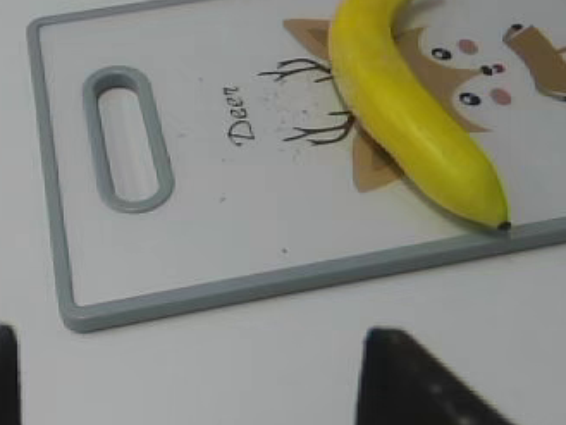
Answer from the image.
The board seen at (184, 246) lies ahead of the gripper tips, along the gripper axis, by 28 cm.
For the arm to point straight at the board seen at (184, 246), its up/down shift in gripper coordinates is 11 cm down.
